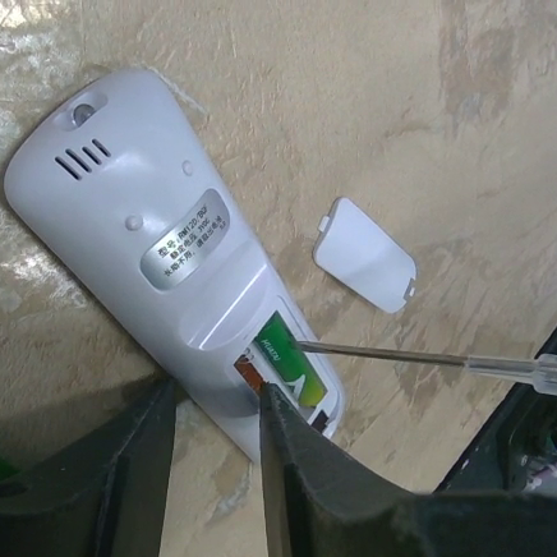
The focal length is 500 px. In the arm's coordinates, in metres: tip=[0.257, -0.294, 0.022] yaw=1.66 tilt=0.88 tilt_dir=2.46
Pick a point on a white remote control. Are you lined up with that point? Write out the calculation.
White remote control: pixel (146, 216)
Spot straight below the gripper: (215, 392)
Offset right in the image ≈ -0.028 m
Offset up in the image ≈ 0.054 m
Image right, in the arm's axes = (cos(yaw), sin(yaw)) = (cos(1.66), sin(1.66)) = (-0.089, 0.996)
Image up, in the arm's axes = (-sin(yaw), cos(yaw)) = (-0.996, -0.089)
Move = offset right · image right + offset up · image up = -0.028 · (-0.089, 0.996) + 0.054 · (-0.996, -0.089) = (-0.051, -0.033) m
Goal = tip + move = (0.257, -0.294) + (-0.051, -0.033) = (0.206, -0.327) m
Length of the move = √((-0.051)² + (-0.033)²) = 0.061 m
Lined up (within 0.02 m)? 0.061 ≥ 0.02, so no
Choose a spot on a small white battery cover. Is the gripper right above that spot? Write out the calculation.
Small white battery cover: pixel (366, 252)
Spot straight below the gripper: (215, 392)
Offset right in the image ≈ 0.080 m
Offset up in the image ≈ 0.035 m
Image right, in the arm's axes = (cos(yaw), sin(yaw)) = (cos(1.66), sin(1.66)) = (-0.089, 0.996)
Image up, in the arm's axes = (-sin(yaw), cos(yaw)) = (-0.996, -0.089)
Move = offset right · image right + offset up · image up = 0.080 · (-0.089, 0.996) + 0.035 · (-0.996, -0.089) = (-0.042, 0.077) m
Goal = tip + move = (0.257, -0.294) + (-0.042, 0.077) = (0.215, -0.217) m
Length of the move = √((-0.042)² + 0.077²) = 0.088 m
Lined up (within 0.02 m)? 0.088 ≥ 0.02, so no
